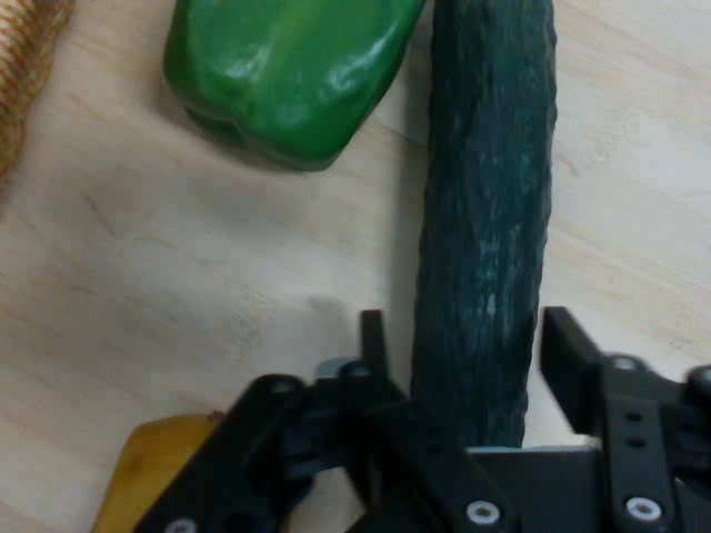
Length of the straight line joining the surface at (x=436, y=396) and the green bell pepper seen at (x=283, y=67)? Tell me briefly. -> ~0.103 m
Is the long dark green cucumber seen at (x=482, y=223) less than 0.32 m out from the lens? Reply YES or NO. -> YES.
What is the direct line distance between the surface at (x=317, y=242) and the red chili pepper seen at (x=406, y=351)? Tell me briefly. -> I'd need a view that shows the red chili pepper, and this one doesn't.
